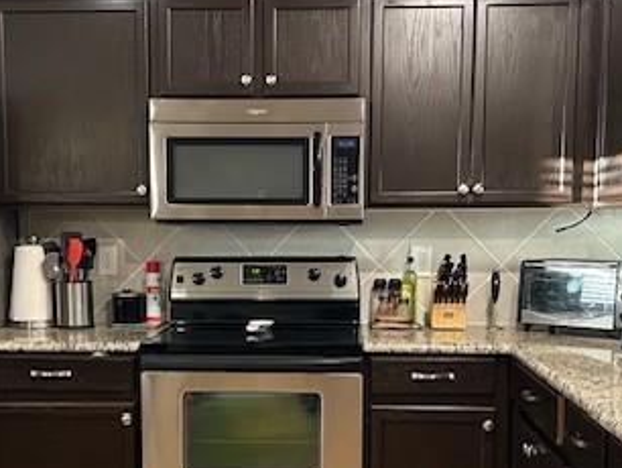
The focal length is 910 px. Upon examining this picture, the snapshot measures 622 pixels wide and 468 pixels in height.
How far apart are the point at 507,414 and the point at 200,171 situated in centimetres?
141

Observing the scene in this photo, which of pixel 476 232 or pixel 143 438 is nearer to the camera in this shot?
pixel 143 438

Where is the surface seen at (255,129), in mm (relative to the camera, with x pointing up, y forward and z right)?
(378, 3390, -206)

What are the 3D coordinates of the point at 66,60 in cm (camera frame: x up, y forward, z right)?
(64, 348, -92)

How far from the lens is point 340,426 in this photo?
3057mm

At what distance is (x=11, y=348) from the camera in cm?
310

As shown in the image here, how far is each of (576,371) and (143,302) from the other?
1.83 m

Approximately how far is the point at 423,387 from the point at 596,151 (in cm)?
107

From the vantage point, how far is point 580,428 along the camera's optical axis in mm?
2230

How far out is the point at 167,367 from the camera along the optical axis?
307 cm

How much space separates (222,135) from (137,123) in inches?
13.4

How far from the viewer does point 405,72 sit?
136 inches

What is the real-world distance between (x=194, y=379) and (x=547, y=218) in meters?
1.60

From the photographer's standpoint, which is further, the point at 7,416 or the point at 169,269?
the point at 169,269

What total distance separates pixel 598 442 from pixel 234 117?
73.2 inches

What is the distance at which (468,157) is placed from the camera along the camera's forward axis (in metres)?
3.45

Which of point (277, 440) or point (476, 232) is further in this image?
point (476, 232)

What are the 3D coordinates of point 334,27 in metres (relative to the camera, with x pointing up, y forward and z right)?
(0.75, 3.46, 0.08)

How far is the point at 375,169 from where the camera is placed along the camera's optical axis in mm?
3457

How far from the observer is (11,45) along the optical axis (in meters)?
3.47

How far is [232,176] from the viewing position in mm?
3401
